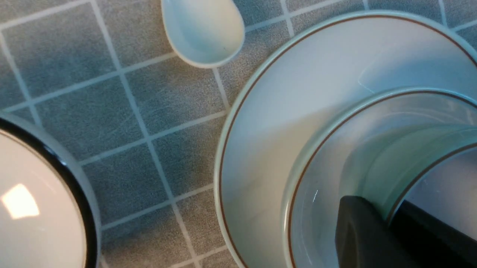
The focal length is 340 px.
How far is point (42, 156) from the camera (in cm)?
12.4
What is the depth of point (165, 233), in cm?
19.3
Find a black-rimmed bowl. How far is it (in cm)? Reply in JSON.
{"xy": [37, 208], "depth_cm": 14.5}
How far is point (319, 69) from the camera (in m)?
0.177
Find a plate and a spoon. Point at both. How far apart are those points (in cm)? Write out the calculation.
Plate: pixel (279, 93), depth ~ 17.4 cm
Spoon: pixel (203, 31), depth ~ 16.1 cm
Gap in the image plane ~ 4.7 cm
Depth gap = 17.4 - 16.1 = 1.3 cm
Straight-line distance = sqrt(gap in the image plane**2 + depth gap**2) = sqrt(4.7**2 + 1.3**2) = 4.9 cm
